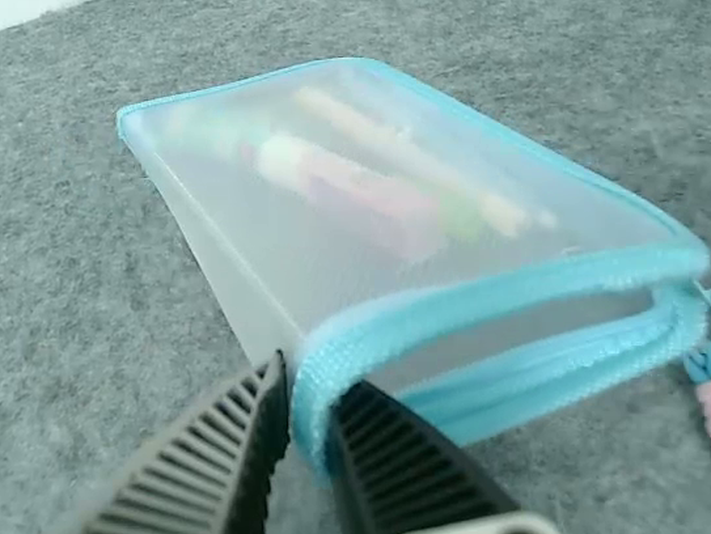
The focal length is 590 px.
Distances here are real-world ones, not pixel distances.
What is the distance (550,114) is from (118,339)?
20.9 centimetres

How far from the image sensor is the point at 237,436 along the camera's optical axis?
0.097 m

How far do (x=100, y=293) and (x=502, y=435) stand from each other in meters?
0.161

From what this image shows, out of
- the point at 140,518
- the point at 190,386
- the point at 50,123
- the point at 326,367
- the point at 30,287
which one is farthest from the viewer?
the point at 50,123

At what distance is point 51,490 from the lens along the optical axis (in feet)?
0.621

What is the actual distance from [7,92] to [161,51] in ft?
0.281

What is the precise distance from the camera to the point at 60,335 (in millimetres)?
224

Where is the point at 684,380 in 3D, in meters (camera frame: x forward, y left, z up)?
(0.192, -0.106, -0.037)

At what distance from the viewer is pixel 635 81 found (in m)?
0.279

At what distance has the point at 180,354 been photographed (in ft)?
0.703

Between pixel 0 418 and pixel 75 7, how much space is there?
0.278 metres

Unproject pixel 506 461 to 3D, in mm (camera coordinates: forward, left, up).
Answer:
(182, -46, -60)

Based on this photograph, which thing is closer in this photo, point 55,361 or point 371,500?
point 371,500

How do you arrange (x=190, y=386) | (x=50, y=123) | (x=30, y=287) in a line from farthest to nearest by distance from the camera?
1. (x=50, y=123)
2. (x=30, y=287)
3. (x=190, y=386)

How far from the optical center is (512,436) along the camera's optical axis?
186 millimetres

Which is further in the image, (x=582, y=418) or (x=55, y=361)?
(x=55, y=361)

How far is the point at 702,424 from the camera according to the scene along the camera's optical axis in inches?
7.22

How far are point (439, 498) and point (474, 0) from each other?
1.041 ft

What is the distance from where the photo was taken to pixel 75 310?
23.0 centimetres

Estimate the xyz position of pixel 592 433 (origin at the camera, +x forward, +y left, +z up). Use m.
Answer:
(0.184, -0.074, -0.052)

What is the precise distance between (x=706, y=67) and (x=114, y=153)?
28.3 centimetres

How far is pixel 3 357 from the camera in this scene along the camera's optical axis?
221 millimetres

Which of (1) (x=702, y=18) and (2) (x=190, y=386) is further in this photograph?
(1) (x=702, y=18)
